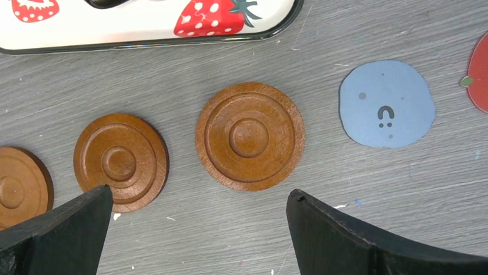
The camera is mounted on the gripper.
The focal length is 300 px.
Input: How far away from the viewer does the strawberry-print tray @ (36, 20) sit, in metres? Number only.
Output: 0.337
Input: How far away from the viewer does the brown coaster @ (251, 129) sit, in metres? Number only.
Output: 0.305
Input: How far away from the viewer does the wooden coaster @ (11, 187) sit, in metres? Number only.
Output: 0.360
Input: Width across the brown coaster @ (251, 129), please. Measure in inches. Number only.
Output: 4.3
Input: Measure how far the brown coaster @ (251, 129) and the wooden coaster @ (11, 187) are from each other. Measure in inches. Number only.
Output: 11.5
